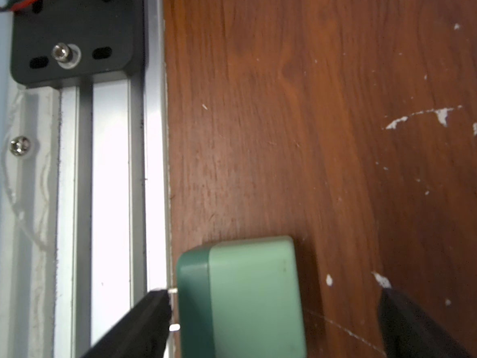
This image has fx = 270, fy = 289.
Considering only the mint green plug located at (250, 307) and the aluminium rail located at (111, 159), is the mint green plug located at (250, 307) in the background or the foreground?
A) the background
B) the foreground
Answer: B) the foreground
If depth keying removed only the more distant of the aluminium rail located at (111, 159) and the mint green plug located at (250, 307), would the mint green plug located at (250, 307) stay in the picture?
A) no
B) yes
Answer: B) yes
If grasping right here misses the aluminium rail located at (111, 159), was the gripper too far to the right or left in the camera view?
A) left
B) right
Answer: B) right
To crop away whatever lies beyond the aluminium rail located at (111, 159), on the side opposite the mint green plug located at (250, 307), which edge of the image would you trim, left or right?
A) right
B) left
Answer: B) left
